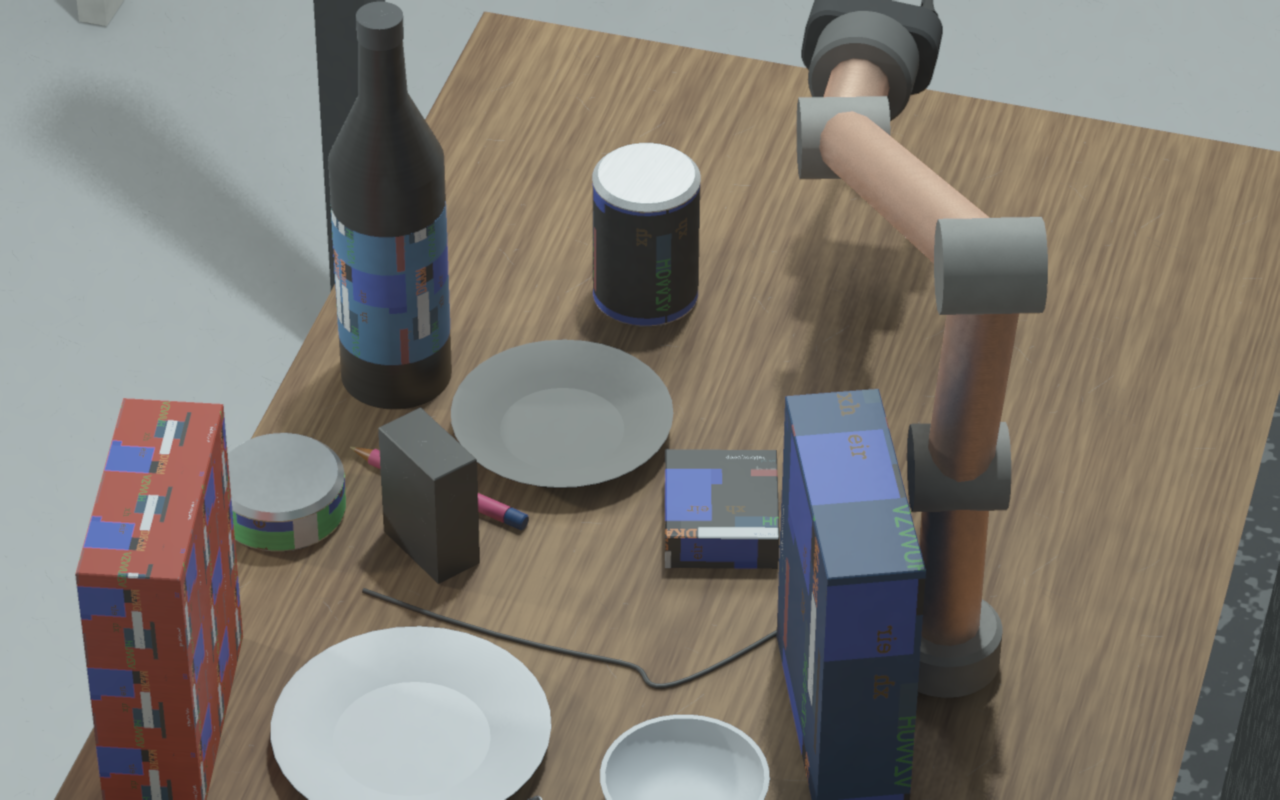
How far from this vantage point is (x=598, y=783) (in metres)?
2.50

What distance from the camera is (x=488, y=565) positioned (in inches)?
104.07

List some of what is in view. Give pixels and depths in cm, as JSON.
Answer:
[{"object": "box", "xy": [721, 509], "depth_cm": 264.2}]

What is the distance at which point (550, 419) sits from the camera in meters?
2.75

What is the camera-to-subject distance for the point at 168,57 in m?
4.58

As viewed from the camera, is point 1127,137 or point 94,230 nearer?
point 1127,137

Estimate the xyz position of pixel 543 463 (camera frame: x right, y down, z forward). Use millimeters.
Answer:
(-64, 42, 2712)

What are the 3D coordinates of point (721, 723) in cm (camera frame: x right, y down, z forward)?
(5.0, 19.8, 249.6)

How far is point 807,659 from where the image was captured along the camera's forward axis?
2454mm

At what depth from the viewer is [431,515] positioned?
2.59 meters

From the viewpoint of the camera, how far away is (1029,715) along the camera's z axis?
2.54 meters

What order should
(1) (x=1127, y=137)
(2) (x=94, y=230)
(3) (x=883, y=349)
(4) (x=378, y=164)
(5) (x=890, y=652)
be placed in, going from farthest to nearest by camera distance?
1. (2) (x=94, y=230)
2. (1) (x=1127, y=137)
3. (3) (x=883, y=349)
4. (4) (x=378, y=164)
5. (5) (x=890, y=652)

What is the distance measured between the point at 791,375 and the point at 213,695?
0.51 meters

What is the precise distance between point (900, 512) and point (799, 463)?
0.245 feet

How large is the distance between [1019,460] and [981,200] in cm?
27.9

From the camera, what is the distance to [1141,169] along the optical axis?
2959 millimetres

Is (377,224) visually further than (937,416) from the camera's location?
Yes

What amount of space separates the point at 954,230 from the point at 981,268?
27 millimetres
